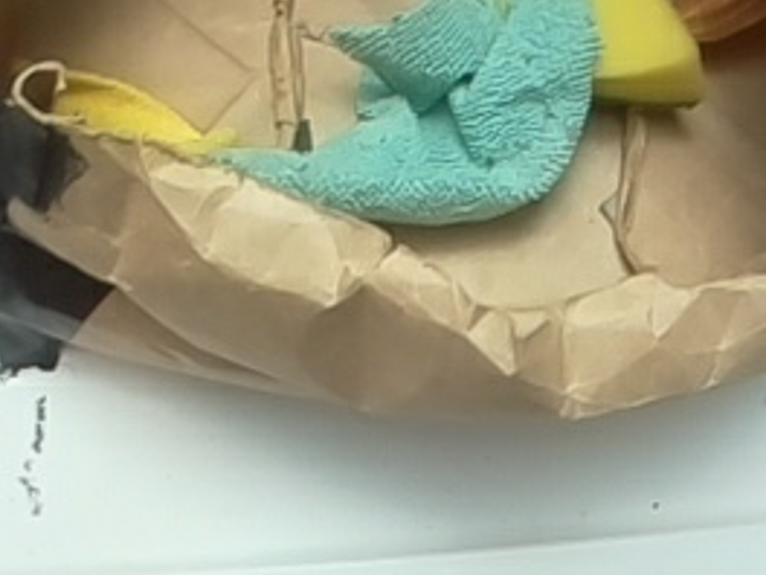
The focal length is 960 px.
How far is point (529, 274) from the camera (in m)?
0.29
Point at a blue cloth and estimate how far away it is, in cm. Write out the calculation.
Position in the image: (465, 103)
Edge pixels: (376, 25), (486, 220)
Size in pixels = √((486 − 376)² + (220 − 25)²) = 224 px
Real size ≈ 6.4 cm
Depth = focal length × real size / size in pixels = 960 × 6.4 / 224 = 27.4 cm
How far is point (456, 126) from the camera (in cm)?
28.7
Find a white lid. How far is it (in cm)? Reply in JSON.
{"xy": [422, 512], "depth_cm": 28.9}
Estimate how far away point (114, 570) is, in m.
0.29
